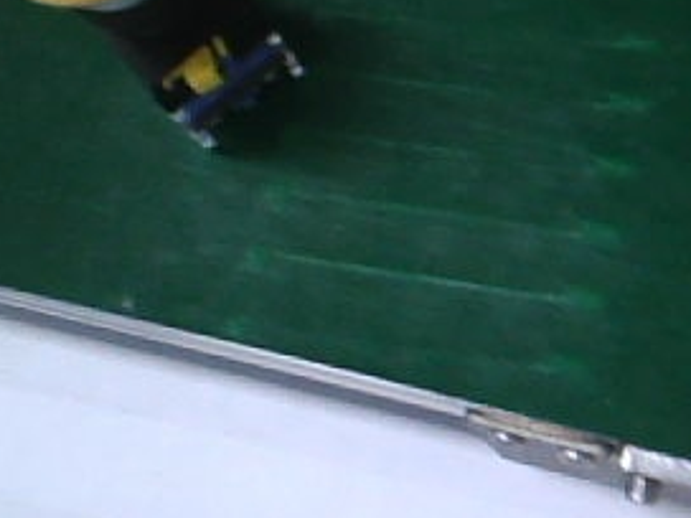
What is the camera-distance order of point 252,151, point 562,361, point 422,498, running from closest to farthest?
point 562,361
point 252,151
point 422,498

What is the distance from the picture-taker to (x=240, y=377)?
35.4 cm

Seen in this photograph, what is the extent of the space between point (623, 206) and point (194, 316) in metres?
0.10

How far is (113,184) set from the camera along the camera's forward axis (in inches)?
11.70

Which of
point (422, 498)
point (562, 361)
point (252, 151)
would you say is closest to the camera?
point (562, 361)

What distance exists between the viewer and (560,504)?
0.33 m

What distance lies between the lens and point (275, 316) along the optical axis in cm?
28.0

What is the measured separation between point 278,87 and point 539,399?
95mm

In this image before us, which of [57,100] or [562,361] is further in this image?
[57,100]

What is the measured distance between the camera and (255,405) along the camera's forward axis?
1.153 feet

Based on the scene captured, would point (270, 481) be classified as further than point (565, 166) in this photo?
Yes

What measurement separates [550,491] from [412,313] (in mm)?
83

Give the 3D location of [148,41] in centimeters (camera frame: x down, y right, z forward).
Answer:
(-4.3, -3.9, 25.5)

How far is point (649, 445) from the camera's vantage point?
0.833 feet

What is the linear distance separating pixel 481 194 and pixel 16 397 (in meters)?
0.16

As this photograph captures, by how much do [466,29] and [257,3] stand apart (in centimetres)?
5.0

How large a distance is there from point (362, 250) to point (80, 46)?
0.285 ft

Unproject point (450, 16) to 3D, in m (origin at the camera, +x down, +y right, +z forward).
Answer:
(-0.056, 0.024, 0.289)

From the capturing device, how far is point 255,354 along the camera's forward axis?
281mm

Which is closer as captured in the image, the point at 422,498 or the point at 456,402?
the point at 456,402

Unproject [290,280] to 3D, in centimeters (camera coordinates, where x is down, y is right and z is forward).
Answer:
(0.5, -1.2, 28.1)

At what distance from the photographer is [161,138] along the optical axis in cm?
29.7

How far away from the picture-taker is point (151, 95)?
0.28 meters
